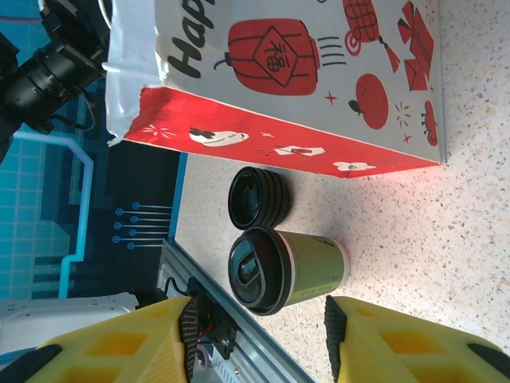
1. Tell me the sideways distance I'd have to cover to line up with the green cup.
Right 2 cm
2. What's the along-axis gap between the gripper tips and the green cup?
16 cm
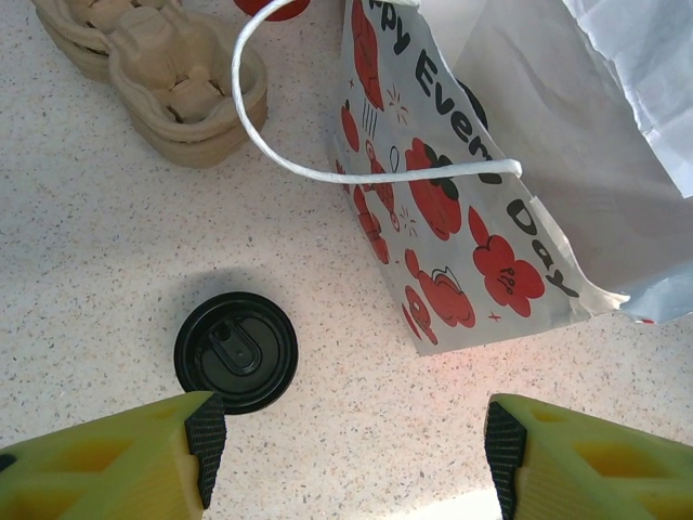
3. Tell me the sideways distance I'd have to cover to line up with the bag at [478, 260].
Right 6 cm
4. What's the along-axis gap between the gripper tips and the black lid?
19 cm
